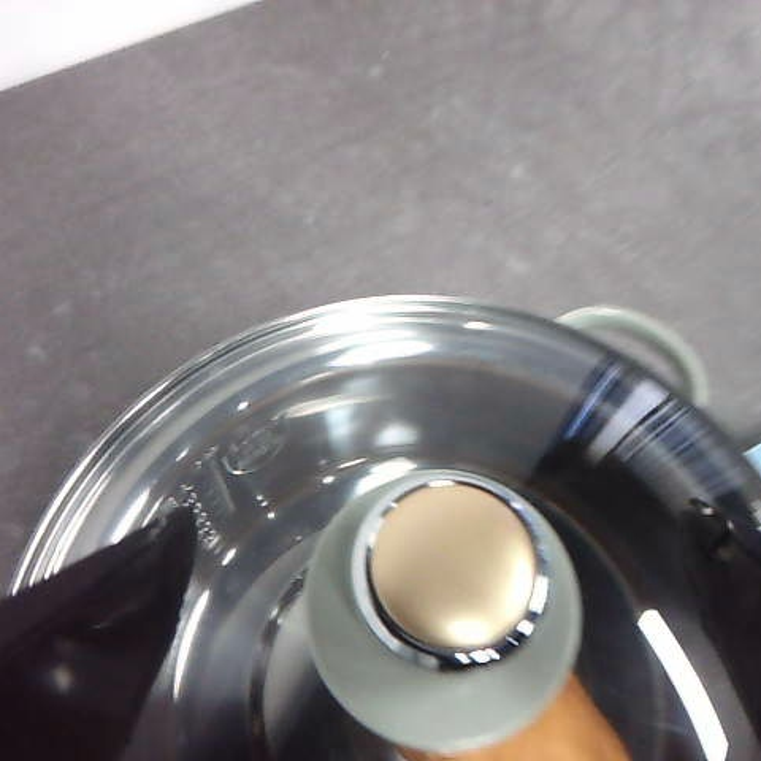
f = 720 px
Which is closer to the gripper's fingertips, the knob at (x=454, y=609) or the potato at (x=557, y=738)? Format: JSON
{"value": "knob"}
